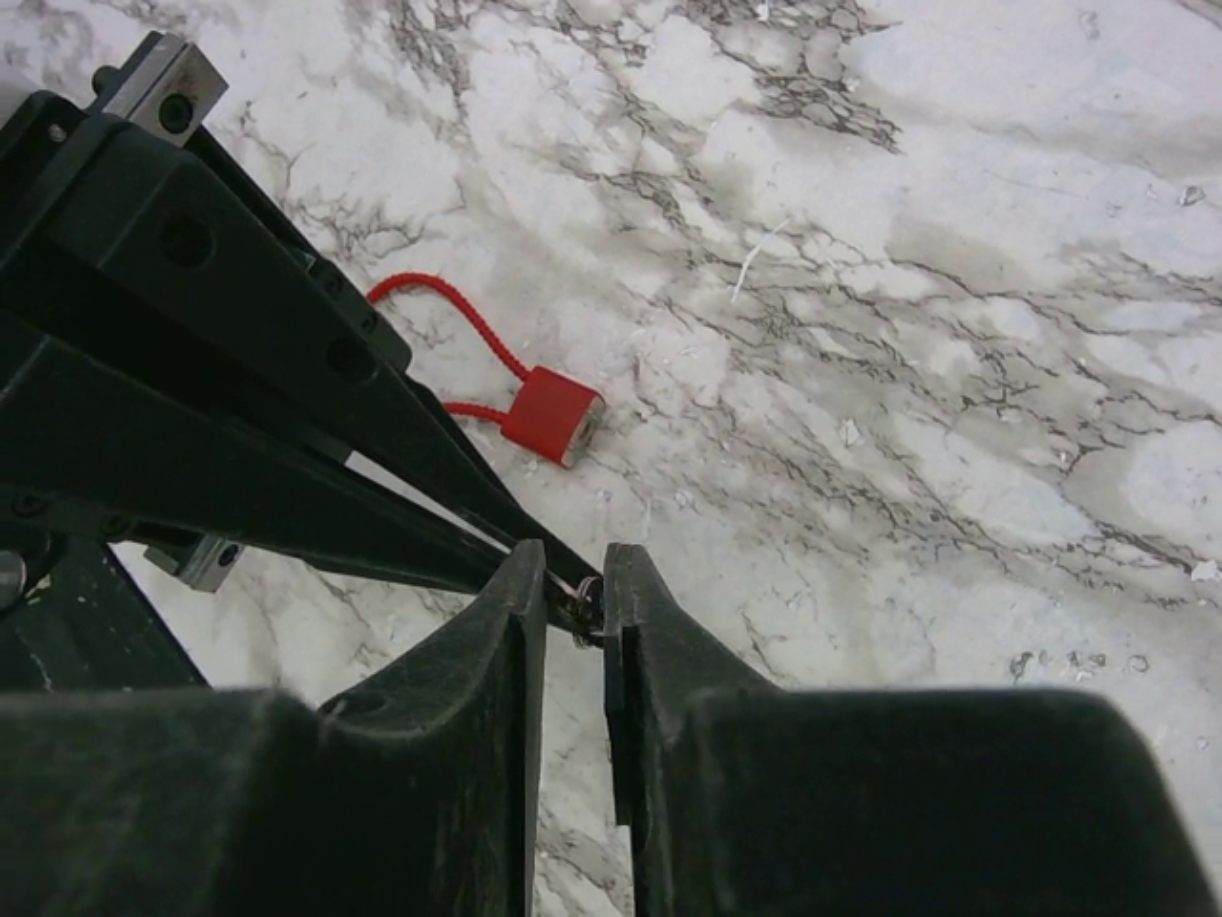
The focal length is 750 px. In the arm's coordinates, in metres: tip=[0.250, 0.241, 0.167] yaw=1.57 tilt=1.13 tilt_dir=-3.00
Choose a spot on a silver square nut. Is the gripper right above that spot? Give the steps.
Silver square nut: at (589, 600)
Where the gripper would land: (707, 592)
Gap right in the image ≈ -0.003 m
Gap up in the image ≈ -0.009 m
Image right, in the arm's axes = (cos(yaw), sin(yaw)) = (cos(1.57), sin(1.57)) = (0.001, 1.000)
Image up, in the arm's axes = (-sin(yaw), cos(yaw)) = (-1.000, 0.001)
Move = gap right · image right + gap up · image up = -0.003 · (0.001, 1.000) + (-0.009) · (-1.000, 0.001) = (0.009, -0.003) m
New position = tip + move = (0.250, 0.241) + (0.009, -0.003) = (0.259, 0.238) m
Length of the move = √(0.009² + (-0.003)²) = 0.009 m
Lined up (within 0.02 m)? 0.009 < 0.02, so yes
